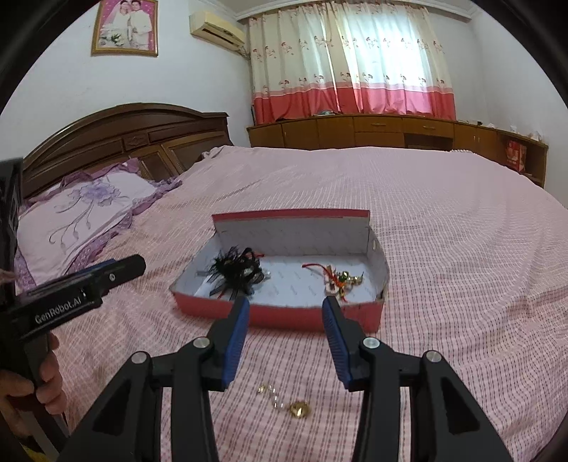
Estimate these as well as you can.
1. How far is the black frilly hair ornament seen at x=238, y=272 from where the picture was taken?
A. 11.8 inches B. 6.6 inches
A
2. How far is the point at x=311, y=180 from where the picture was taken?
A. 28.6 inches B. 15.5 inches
A
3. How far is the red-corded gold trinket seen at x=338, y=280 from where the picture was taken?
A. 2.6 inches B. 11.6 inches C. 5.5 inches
B
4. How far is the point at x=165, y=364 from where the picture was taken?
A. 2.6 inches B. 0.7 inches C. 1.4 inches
A
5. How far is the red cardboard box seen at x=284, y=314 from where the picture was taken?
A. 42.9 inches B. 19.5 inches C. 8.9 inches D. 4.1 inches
C
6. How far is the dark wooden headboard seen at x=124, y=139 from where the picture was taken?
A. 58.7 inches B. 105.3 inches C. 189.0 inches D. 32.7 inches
D
